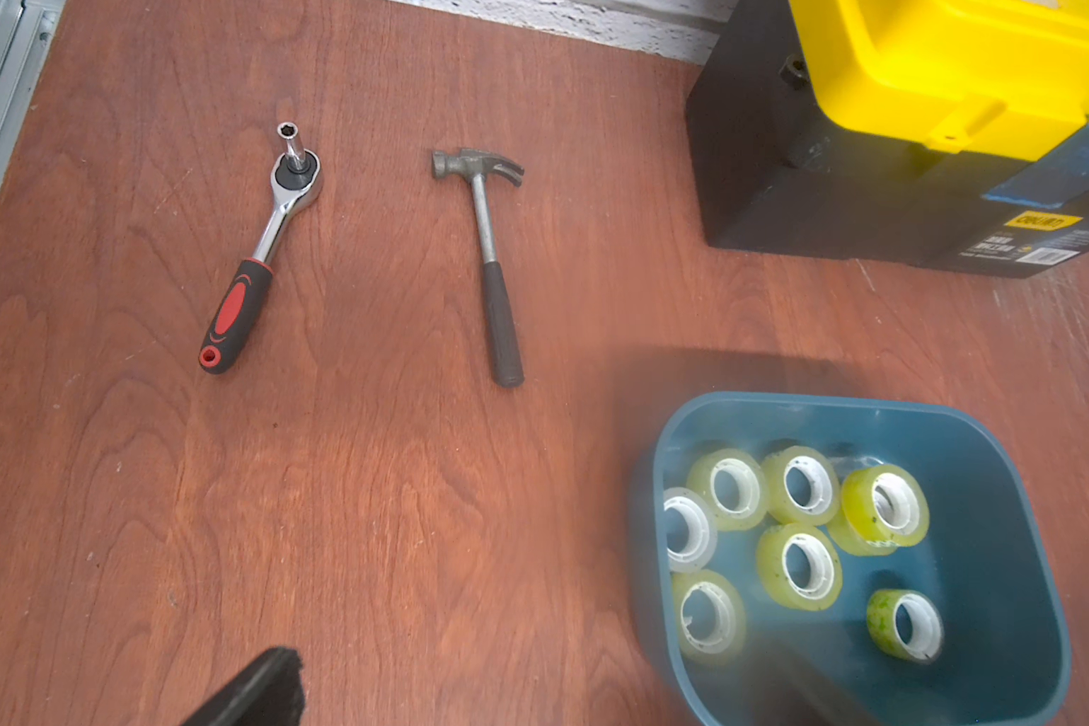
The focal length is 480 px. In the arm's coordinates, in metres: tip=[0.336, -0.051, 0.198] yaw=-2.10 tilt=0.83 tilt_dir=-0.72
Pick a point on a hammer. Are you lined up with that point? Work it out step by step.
Hammer: pixel (475, 162)
Spot straight below the gripper: (461, 602)
Error right in the image ≈ -0.005 m (measured parallel to the ground, though from here the point appears right of the landing spot)
Error up in the image ≈ 0.275 m
Image right, in the arm's axes = (cos(yaw), sin(yaw)) = (cos(-2.10), sin(-2.10)) = (-0.505, -0.863)
Image up, in the arm's axes = (-sin(yaw), cos(yaw)) = (0.863, -0.505)
Move = error right × image right + error up × image up = -0.005 × (-0.505, -0.863) + 0.275 × (0.863, -0.505) = (0.240, -0.135) m
Goal = tip + move = (0.336, -0.051) + (0.240, -0.135) = (0.576, -0.186) m
Distance to move = √(0.240² + (-0.135)²) = 0.275 m
Lined up (within 0.02 m)? 0.275 ≥ 0.02, so no
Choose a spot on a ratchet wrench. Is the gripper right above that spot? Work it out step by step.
Ratchet wrench: pixel (295, 177)
Spot straight below the gripper: (461, 602)
Error right in the image ≈ -0.122 m
Error up in the image ≈ 0.244 m
Image right, in the arm's axes = (cos(yaw), sin(yaw)) = (cos(-2.10), sin(-2.10)) = (-0.505, -0.863)
Image up, in the arm's axes = (-sin(yaw), cos(yaw)) = (0.863, -0.505)
Move = error right × image right + error up × image up = -0.122 × (-0.505, -0.863) + 0.244 × (0.863, -0.505) = (0.272, -0.018) m
Goal = tip + move = (0.336, -0.051) + (0.272, -0.018) = (0.608, -0.069) m
Distance to move = √(0.272² + (-0.018)²) = 0.273 m
Lined up (within 0.02 m)? 0.273 ≥ 0.02, so no
